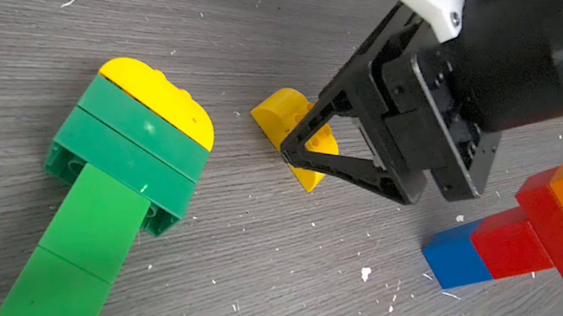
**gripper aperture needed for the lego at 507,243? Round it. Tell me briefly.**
Side to side, the width of the lego at 507,243 is about 4 cm.

